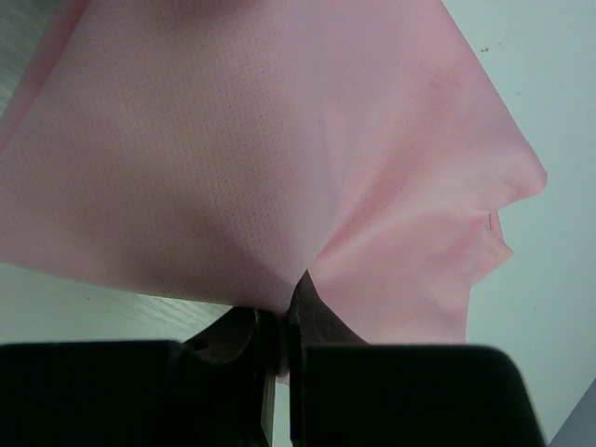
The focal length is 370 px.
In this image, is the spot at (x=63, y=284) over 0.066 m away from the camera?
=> Yes
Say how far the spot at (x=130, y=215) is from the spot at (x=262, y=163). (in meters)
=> 0.040 m
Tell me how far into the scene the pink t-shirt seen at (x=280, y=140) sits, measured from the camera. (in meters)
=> 0.108 m
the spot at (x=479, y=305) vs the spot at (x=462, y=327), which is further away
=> The spot at (x=479, y=305)
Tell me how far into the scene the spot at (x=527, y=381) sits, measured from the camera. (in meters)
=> 0.371 m
